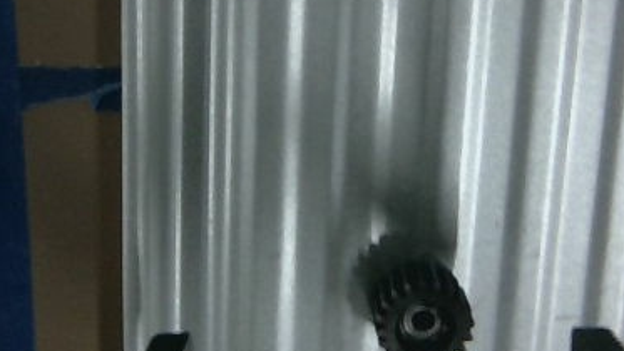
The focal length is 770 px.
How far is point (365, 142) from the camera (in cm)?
17.2
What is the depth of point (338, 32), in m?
0.168
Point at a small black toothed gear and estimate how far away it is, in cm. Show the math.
Pixel: (420, 308)
Edge pixels: (379, 337), (464, 294)
Apparent span = sqrt((464 - 379)^2 + (337 - 294)^2) = 95 px
Physical span: about 2.1 cm
Depth = focal length * physical span / apparent span = 770 * 2.1 / 95 = 17.0 cm
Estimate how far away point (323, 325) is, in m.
0.180
